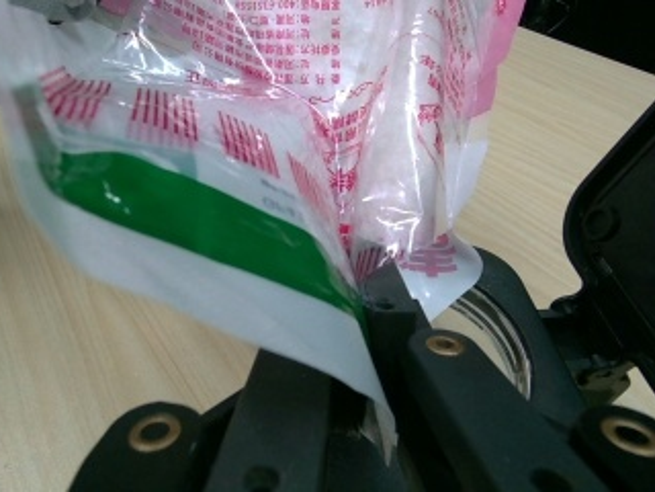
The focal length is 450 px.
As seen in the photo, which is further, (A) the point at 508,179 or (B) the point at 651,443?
(A) the point at 508,179

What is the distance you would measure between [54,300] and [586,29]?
200.9 cm

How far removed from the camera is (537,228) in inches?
11.07

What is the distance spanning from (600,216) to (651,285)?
0.081 feet

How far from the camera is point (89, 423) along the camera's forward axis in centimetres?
17.9

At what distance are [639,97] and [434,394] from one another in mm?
472

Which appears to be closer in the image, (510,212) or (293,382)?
(293,382)

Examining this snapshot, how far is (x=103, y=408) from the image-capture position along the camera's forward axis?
18.4 cm

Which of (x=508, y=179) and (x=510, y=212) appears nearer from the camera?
(x=510, y=212)

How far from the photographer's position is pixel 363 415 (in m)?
0.080

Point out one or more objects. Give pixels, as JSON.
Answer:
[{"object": "green band", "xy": [209, 193]}]

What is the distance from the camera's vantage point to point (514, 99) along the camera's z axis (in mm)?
401

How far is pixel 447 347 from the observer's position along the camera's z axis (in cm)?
7.4

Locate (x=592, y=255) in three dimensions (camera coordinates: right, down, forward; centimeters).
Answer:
(7.6, 0.3, 13.1)

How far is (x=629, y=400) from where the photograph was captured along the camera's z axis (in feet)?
0.672

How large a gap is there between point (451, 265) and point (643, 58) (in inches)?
69.27

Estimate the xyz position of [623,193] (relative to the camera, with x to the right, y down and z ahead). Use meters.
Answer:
(0.081, -0.014, 0.125)

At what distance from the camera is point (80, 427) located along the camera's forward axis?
0.178m
